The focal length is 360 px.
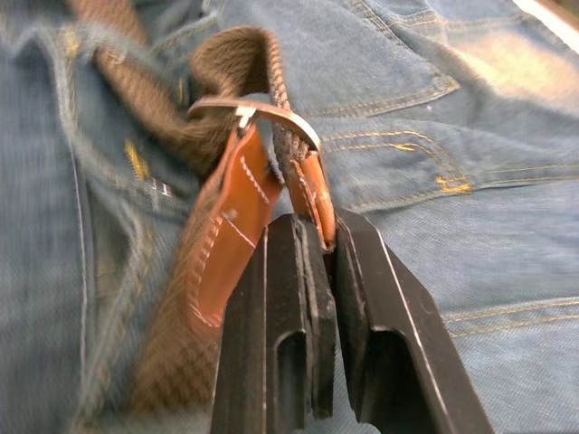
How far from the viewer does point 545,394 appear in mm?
132

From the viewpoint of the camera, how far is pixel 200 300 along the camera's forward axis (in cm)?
9.2

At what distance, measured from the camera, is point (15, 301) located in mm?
114

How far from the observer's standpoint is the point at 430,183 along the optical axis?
0.605 ft

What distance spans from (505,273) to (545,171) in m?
0.090

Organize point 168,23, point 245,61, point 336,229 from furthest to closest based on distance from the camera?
point 168,23, point 245,61, point 336,229

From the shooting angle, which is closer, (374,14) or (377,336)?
(377,336)

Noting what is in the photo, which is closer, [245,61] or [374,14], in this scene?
[245,61]

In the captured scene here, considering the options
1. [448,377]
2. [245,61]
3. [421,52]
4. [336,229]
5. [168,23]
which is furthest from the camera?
[421,52]

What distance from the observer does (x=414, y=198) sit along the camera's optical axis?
6.89 inches

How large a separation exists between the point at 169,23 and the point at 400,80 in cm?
15.3

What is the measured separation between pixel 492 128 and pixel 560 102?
3.78 inches

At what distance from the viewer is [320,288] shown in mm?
66

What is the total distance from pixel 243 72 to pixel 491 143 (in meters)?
0.166

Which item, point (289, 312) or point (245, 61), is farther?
point (245, 61)

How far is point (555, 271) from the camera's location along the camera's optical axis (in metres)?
0.159

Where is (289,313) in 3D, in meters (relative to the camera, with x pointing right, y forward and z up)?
(0.000, 0.060, -0.017)

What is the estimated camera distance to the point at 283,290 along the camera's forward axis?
0.209 feet

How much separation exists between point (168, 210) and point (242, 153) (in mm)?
46

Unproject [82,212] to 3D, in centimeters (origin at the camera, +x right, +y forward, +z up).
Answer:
(-7.6, 13.0, 0.1)

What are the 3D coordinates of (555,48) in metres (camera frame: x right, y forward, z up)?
(0.267, 0.351, 0.165)

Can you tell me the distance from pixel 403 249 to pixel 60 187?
0.464ft

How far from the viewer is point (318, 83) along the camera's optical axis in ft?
0.736
